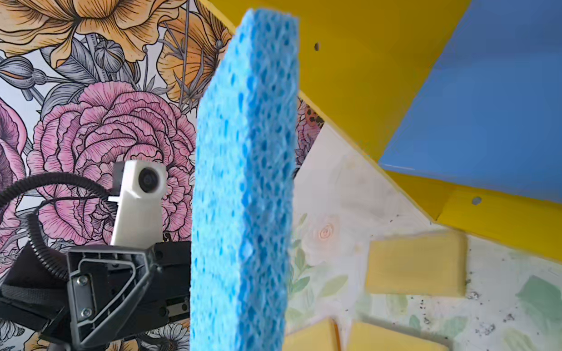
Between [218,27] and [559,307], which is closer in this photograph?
[559,307]

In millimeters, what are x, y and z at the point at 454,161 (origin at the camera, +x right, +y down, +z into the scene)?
(146, -8, 285)

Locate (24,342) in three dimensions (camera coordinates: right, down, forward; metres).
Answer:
(-0.524, 0.315, 0.524)

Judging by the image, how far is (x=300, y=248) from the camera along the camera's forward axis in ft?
1.941

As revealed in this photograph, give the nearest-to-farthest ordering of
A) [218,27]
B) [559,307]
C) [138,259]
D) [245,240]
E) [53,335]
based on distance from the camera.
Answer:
[245,240] < [138,259] < [53,335] < [559,307] < [218,27]

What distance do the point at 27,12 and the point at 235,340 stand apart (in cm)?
65.6

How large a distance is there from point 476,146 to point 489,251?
151mm

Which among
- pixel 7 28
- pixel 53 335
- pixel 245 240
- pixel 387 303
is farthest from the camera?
pixel 7 28

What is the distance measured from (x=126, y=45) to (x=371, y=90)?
473mm

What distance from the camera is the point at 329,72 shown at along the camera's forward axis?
308 millimetres

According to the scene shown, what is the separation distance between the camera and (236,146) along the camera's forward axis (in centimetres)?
8.4

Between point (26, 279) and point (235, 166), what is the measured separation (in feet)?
0.874

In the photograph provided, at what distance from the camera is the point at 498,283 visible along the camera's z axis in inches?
13.37

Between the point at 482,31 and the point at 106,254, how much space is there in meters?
0.388

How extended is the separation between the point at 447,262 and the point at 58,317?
16.30 inches

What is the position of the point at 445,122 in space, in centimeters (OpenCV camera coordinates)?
(15.0, -4.3, 31.4)

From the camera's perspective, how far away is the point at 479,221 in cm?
37.6

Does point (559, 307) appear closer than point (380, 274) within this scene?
Yes

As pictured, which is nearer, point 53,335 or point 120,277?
point 120,277

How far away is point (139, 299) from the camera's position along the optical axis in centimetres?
19.9

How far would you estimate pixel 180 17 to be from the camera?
62.1cm

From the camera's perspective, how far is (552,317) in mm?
296

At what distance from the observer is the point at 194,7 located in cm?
63.3
